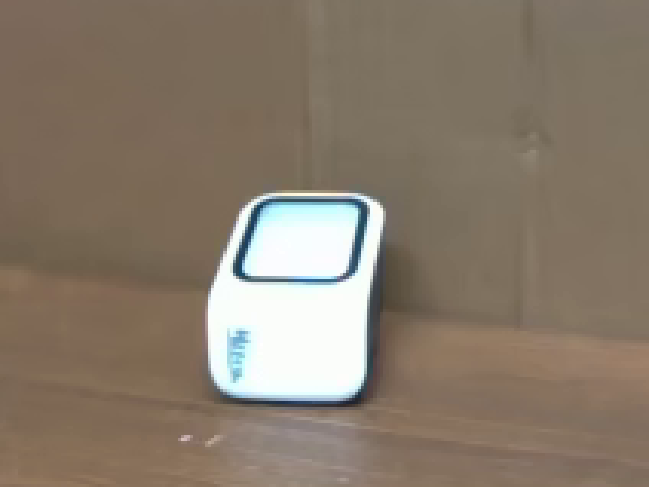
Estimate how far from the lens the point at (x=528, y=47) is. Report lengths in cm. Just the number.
59.1
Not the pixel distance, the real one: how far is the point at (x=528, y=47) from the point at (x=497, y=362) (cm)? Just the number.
18.7
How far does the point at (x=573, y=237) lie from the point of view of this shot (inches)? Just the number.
24.2
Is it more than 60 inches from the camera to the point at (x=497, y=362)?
No
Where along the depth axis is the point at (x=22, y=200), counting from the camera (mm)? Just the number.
804
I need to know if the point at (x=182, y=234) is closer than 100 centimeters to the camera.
Yes
